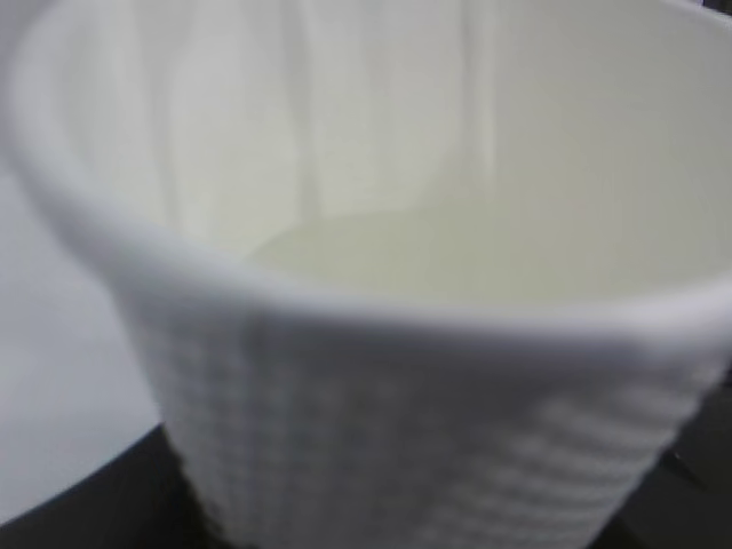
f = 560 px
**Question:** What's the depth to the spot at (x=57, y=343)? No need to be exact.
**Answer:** 46 centimetres

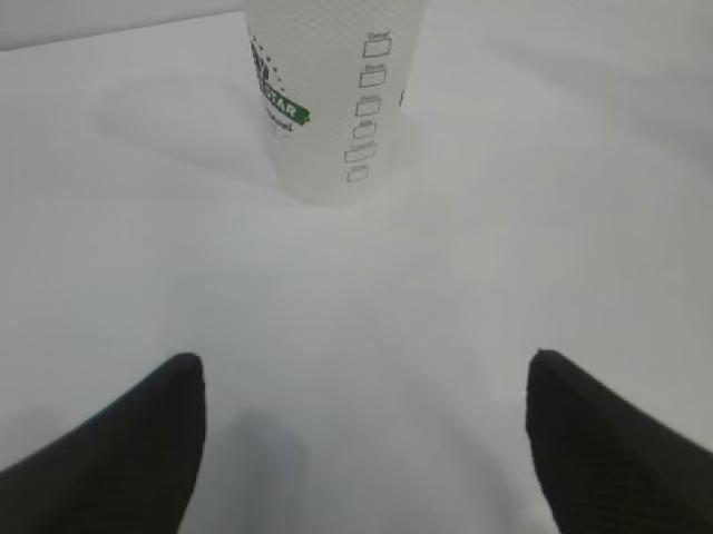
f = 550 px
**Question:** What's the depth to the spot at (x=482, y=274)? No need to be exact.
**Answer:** 25 centimetres

